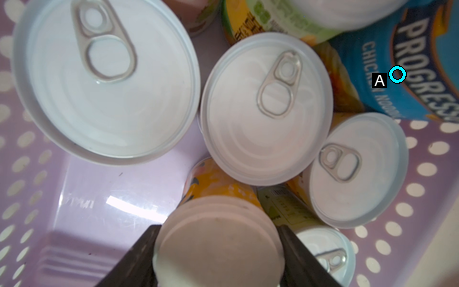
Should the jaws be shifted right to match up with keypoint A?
yes

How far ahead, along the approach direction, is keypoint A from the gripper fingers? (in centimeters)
Ignoring sideways offset, keypoint A is ahead of the fingertips along the gripper's axis by 1.9 centimeters.

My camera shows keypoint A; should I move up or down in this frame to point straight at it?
In my own camera frame, to point at keypoint A I have to go up.

